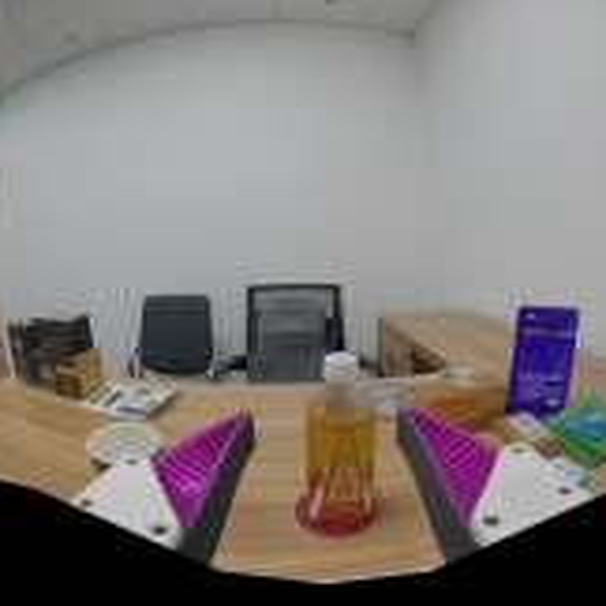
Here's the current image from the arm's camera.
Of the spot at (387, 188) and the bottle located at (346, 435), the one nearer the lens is the bottle located at (346, 435).
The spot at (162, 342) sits 58.0 in from the camera.
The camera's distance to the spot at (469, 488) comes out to 3.0 in.
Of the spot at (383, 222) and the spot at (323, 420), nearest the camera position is the spot at (323, 420).
